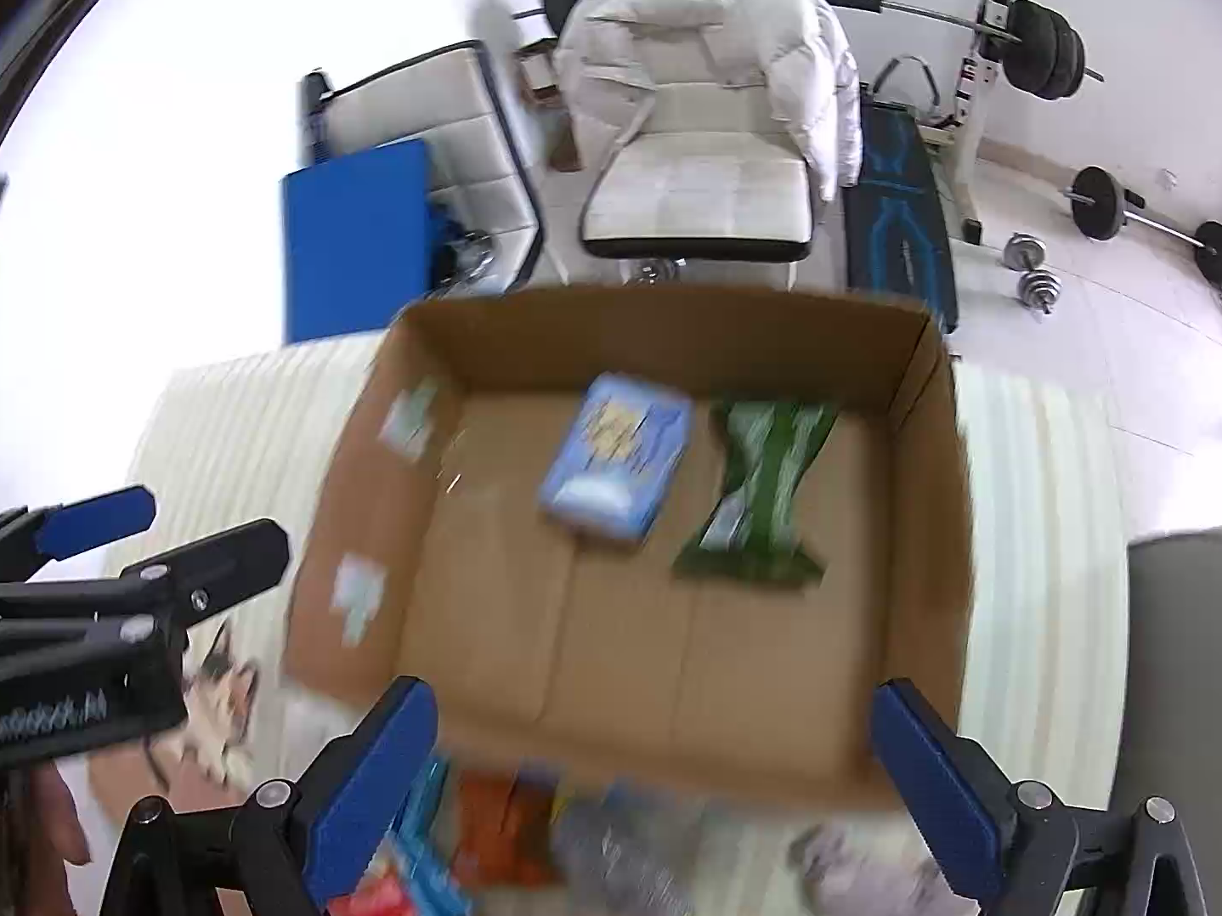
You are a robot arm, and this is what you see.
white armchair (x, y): column 698, row 150
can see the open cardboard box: Yes.
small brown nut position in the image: Not in the image.
